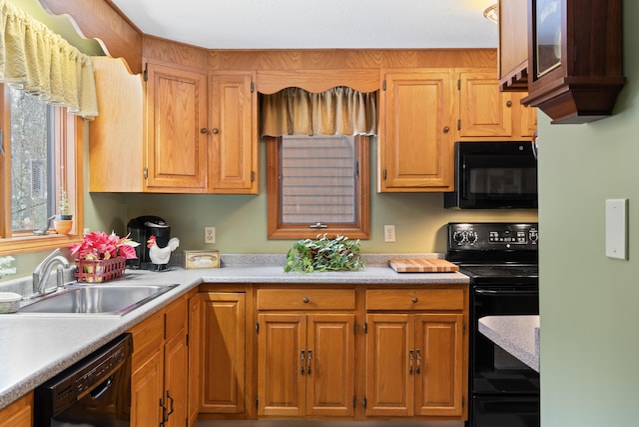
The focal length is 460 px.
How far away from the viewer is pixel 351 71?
2.96 meters

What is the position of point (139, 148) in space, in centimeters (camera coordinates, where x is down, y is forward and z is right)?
(-38, 270, -105)

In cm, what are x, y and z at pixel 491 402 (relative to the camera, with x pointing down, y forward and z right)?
(107, 261, 97)

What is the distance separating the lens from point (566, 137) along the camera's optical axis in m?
0.95

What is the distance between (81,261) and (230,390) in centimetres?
109

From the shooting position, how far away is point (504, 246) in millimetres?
3131

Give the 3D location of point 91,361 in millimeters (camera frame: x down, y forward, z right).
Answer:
(436, 1365, -673)

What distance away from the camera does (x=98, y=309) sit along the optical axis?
226 centimetres

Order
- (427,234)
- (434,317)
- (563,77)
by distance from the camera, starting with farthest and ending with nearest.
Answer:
1. (427,234)
2. (434,317)
3. (563,77)

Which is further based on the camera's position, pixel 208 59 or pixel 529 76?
pixel 208 59

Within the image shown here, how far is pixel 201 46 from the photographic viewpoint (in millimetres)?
2891

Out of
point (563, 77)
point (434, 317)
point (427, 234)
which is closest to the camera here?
point (563, 77)

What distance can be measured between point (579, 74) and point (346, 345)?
7.15 ft

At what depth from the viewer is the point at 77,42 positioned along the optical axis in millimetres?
2604

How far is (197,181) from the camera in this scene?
114 inches

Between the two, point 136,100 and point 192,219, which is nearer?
point 136,100

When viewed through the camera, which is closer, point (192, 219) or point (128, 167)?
point (128, 167)

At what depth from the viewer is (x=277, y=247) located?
10.7 feet

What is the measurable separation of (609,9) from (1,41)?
215cm

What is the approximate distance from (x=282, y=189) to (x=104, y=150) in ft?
3.79

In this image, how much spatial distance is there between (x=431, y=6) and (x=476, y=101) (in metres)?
0.76

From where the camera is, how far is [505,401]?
8.52ft

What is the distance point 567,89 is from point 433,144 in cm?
219
